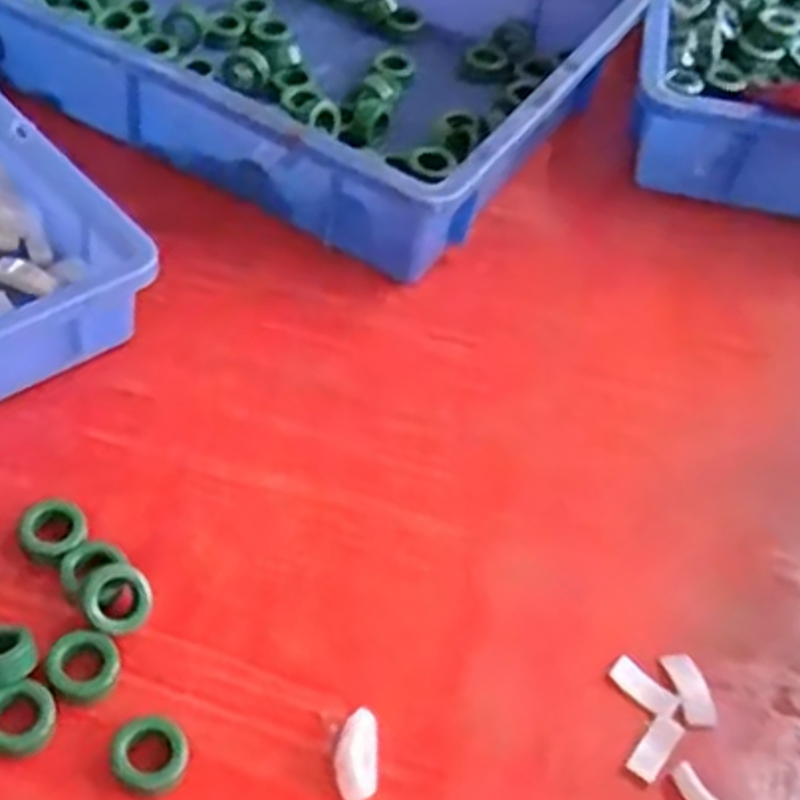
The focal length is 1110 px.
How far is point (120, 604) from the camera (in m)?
0.489
